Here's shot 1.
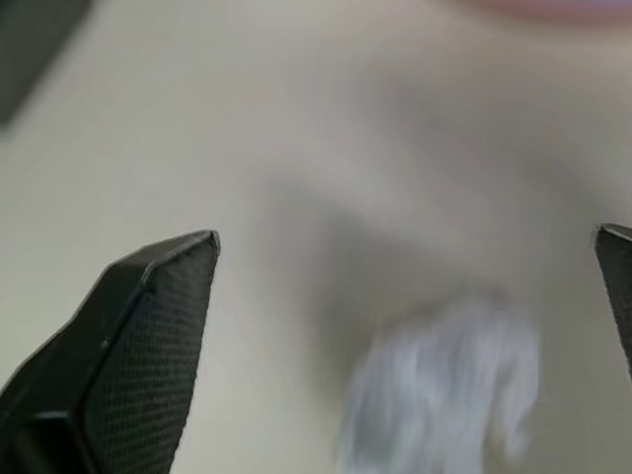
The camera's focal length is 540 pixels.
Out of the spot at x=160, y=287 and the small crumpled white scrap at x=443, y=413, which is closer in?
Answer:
the spot at x=160, y=287
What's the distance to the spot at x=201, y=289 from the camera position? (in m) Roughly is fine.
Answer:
0.10 metres
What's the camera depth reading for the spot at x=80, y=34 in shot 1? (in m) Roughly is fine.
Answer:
0.20 metres
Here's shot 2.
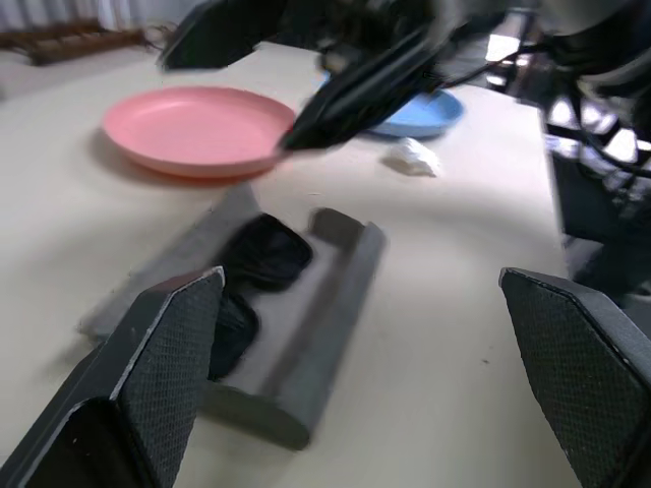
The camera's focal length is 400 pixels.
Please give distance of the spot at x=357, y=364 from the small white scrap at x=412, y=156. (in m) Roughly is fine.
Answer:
0.26 metres
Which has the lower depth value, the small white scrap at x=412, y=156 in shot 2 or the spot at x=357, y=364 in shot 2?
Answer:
the spot at x=357, y=364 in shot 2
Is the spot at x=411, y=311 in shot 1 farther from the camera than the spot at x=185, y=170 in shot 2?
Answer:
no
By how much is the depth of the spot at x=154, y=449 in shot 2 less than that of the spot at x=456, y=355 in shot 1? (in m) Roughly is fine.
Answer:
0.06 metres
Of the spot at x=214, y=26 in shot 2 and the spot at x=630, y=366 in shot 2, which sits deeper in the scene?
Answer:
the spot at x=214, y=26 in shot 2
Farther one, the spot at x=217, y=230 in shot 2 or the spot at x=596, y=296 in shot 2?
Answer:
the spot at x=217, y=230 in shot 2
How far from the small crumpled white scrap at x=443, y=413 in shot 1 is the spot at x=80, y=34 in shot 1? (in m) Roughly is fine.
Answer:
0.18 metres
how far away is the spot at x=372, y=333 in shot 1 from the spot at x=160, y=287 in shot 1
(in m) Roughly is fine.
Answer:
0.08 metres
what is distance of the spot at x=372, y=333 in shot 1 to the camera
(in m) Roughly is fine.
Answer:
0.15 metres
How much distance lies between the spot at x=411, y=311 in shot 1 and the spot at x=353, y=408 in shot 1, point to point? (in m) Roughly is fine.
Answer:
0.03 metres
